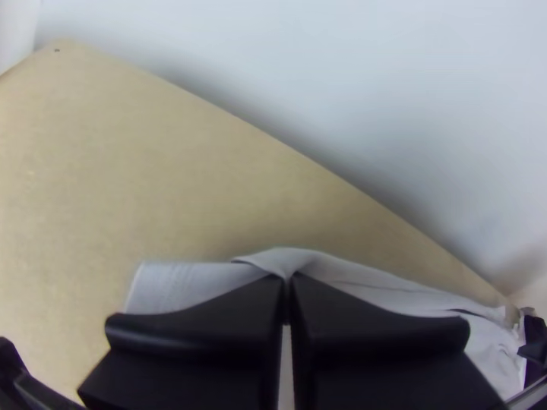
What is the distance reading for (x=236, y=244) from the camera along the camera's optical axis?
162 millimetres

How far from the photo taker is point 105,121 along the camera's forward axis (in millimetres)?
158

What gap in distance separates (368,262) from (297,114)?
307mm

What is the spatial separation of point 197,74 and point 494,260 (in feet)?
3.076

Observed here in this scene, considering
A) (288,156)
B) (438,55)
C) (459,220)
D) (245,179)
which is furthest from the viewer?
(459,220)

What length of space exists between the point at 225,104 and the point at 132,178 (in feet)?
1.123

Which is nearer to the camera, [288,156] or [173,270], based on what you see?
[173,270]

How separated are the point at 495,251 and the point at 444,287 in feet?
1.782

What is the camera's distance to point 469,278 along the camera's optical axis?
0.316 metres

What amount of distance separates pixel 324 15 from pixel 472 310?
0.455m

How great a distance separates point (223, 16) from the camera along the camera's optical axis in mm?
325

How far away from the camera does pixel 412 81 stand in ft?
1.098

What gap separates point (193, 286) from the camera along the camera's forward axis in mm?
122

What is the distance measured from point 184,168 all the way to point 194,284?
0.085m

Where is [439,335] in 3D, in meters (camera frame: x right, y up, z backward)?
(0.031, -0.025, -0.038)

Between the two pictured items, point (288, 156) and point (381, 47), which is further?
point (381, 47)

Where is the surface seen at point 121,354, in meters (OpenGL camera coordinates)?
(-0.031, -0.029, -0.040)

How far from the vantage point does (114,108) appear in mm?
169

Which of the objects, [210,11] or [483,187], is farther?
[483,187]

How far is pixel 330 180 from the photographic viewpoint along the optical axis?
25.1 cm

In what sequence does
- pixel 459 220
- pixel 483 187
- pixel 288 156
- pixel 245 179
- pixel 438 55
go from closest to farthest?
1. pixel 245 179
2. pixel 288 156
3. pixel 438 55
4. pixel 483 187
5. pixel 459 220

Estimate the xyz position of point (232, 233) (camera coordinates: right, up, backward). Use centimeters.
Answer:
(-2.6, -1.8, -16.5)

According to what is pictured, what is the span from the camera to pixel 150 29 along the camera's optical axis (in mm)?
351
